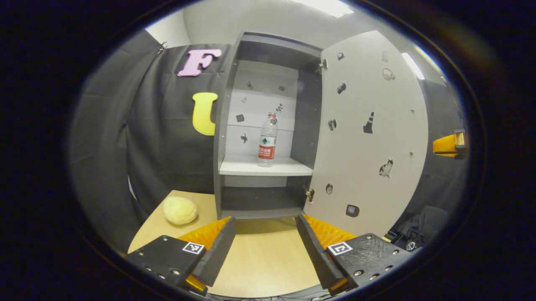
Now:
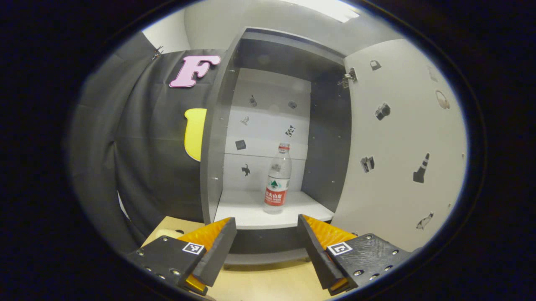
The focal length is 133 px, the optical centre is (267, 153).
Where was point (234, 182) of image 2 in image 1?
[234, 147]
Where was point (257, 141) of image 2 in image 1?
[253, 116]
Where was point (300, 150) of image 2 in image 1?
[288, 123]
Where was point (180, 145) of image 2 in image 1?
[189, 123]
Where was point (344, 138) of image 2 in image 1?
[318, 110]
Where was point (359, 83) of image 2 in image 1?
[328, 70]
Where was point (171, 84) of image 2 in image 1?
[178, 74]
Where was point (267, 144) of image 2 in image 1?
[261, 118]
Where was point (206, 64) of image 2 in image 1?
[209, 56]
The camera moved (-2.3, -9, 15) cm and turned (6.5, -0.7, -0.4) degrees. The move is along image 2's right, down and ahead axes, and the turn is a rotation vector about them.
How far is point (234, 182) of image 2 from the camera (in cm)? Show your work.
Match in image 1: (234, 147)
Lens distortion: too large to triangulate
Estimated depth: about 56.1 cm
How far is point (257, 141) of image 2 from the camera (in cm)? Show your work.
Match in image 1: (253, 116)
Lens distortion: too large to triangulate
Estimated depth: about 56.4 cm
